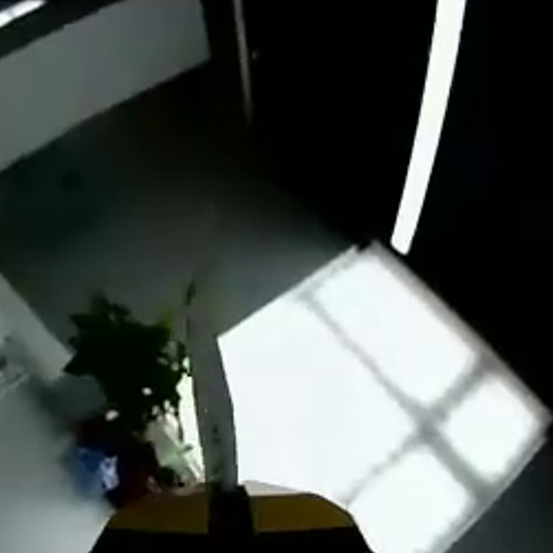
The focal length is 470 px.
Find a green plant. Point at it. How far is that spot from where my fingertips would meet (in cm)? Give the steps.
Where the fingertips would meet: at (206, 464), depth ≈ 12.4 cm
Green plant: at (137, 360), depth ≈ 110.5 cm
Ahead = object depth - fingertip depth = 110.5 - 12.4 = 98.1 cm
Right of the fingertips ≈ -18.6 cm
Down from the fingertips ≈ 13.0 cm
Distance = √(ahead² + right² + down²) = √(98.1² + (-18.6)² + 13.0²) = 100.7 cm
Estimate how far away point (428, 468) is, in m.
2.154
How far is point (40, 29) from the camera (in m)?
2.376
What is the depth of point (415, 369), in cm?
246.7
